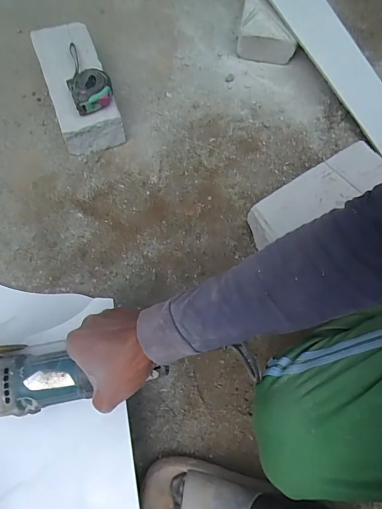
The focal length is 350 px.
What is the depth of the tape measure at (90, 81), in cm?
63.8
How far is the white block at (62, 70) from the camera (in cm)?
68.7
